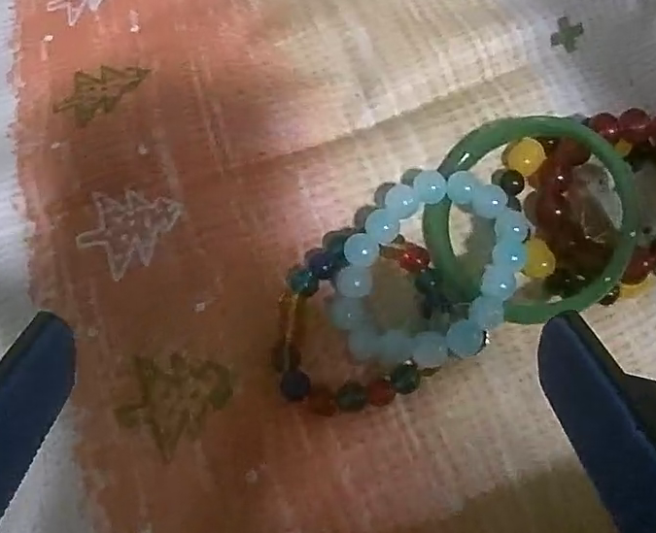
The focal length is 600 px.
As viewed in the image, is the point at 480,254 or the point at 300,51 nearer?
the point at 480,254

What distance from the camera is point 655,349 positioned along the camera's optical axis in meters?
0.19

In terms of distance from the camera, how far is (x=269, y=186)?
21.3cm

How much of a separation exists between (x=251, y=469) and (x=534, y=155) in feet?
0.48

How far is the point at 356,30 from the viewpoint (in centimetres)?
23.0

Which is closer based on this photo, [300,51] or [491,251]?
[491,251]

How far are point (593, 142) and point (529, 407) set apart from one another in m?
0.09

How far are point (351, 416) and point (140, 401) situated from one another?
6.9 cm

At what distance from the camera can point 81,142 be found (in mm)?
221

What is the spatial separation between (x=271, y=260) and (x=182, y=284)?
0.03 metres

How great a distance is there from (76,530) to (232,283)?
10.3 cm

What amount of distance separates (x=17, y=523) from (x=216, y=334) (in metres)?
0.10

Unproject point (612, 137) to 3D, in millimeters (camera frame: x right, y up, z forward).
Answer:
(105, 44, 198)

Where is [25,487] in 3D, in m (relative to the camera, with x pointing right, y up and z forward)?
(-0.102, -0.082, 0.179)

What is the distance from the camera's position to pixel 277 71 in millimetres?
227

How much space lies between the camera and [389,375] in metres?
0.19

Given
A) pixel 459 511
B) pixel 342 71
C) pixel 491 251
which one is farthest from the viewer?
pixel 342 71

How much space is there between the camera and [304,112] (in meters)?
0.22

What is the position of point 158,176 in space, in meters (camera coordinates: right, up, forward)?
(-0.063, 0.033, 0.216)

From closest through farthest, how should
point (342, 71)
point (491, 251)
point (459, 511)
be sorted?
point (459, 511), point (491, 251), point (342, 71)

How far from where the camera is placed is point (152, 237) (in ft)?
0.69

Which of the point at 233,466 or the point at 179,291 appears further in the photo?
the point at 179,291

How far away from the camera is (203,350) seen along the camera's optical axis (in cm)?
19.6
